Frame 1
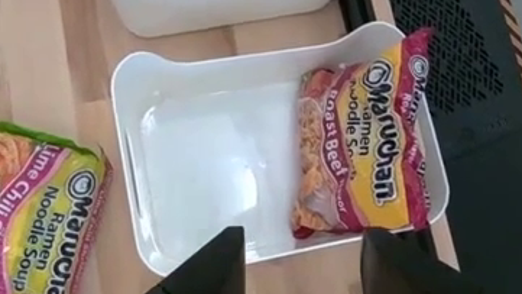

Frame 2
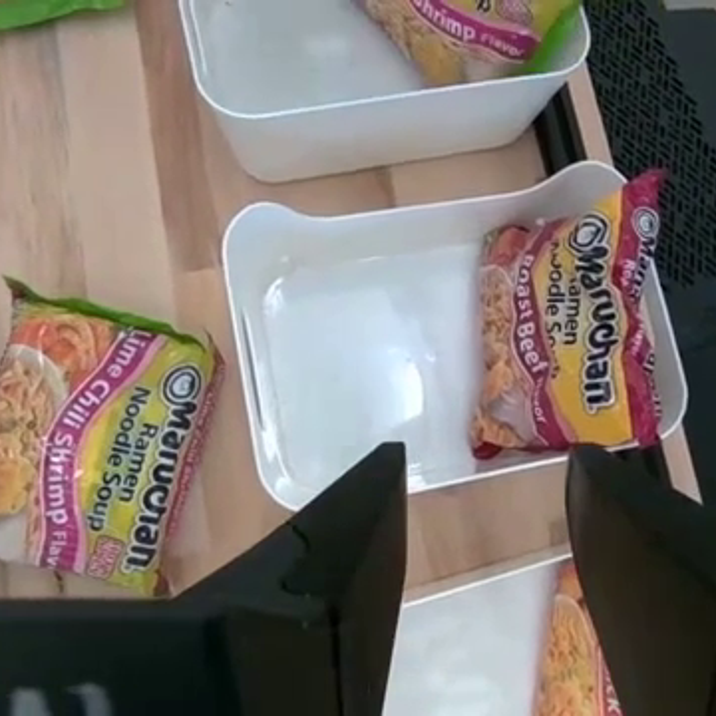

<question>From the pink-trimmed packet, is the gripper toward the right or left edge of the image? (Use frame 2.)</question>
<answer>left</answer>
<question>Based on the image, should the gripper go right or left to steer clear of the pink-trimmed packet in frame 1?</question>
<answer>left</answer>
